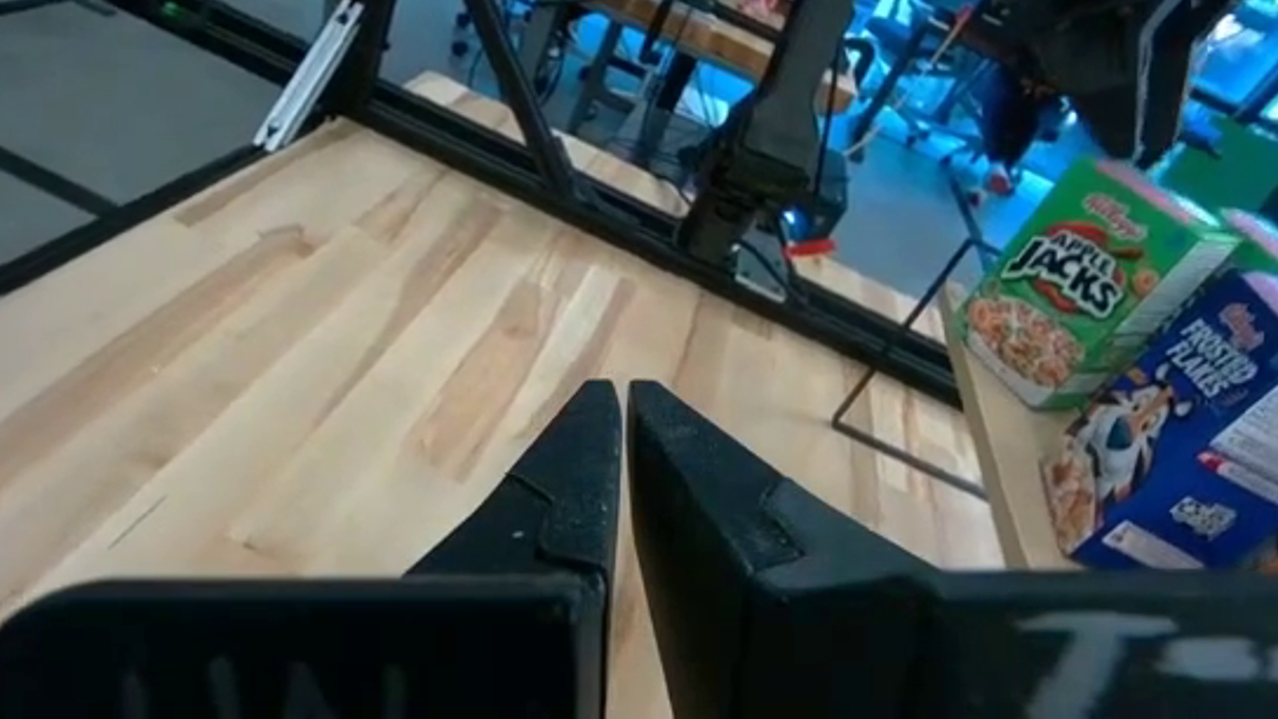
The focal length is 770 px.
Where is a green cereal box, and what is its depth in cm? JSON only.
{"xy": [1119, 247], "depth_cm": 38.3}
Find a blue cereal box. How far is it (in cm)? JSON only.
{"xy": [1182, 480], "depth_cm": 28.8}
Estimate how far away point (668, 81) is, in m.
3.197
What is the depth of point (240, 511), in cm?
37.0
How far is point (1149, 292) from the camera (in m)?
0.363
